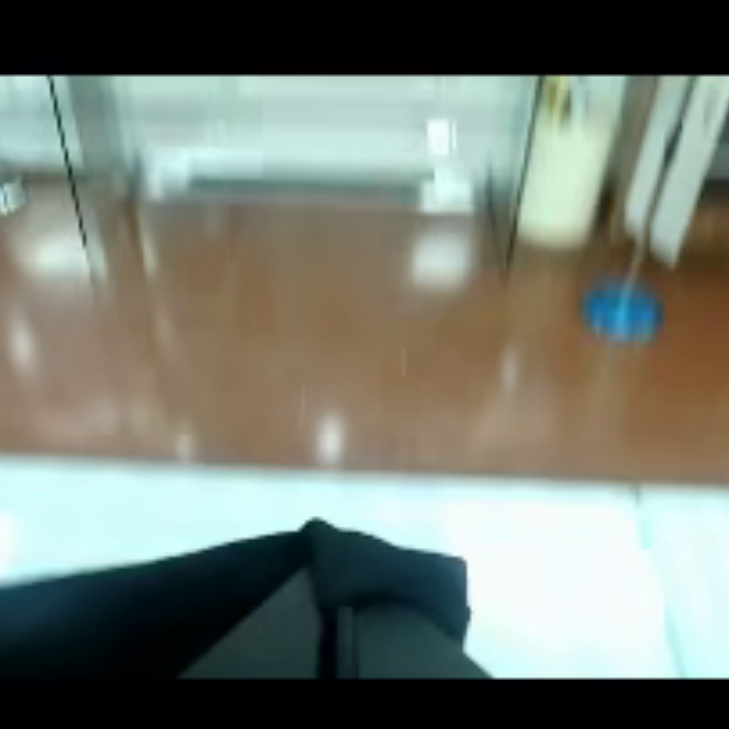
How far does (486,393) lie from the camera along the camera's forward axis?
1033 mm

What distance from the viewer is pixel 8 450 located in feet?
3.034

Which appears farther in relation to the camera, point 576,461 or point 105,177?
point 105,177

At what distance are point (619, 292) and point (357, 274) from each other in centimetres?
37.5

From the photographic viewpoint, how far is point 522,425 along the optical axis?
989 millimetres

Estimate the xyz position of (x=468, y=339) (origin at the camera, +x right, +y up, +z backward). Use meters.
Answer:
(0.139, 0.033, -1.116)

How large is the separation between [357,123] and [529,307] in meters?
0.470

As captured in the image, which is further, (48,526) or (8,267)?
(8,267)

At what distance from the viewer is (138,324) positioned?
111.0cm

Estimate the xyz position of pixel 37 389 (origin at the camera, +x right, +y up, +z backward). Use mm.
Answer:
(-405, -31, -1002)

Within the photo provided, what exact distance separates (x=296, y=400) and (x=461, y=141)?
63.2cm

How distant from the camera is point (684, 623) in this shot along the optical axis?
784 millimetres

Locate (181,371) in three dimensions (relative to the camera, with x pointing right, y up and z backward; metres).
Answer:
(-0.234, -0.009, -1.042)

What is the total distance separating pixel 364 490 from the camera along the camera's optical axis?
0.896 m

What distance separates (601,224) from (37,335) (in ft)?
2.844

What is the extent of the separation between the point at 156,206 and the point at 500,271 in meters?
0.561

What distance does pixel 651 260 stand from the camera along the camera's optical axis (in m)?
1.267

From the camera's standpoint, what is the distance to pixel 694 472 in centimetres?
94.0

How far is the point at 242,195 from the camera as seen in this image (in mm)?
1377

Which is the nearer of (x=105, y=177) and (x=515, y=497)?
(x=515, y=497)

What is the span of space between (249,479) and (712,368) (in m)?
0.614
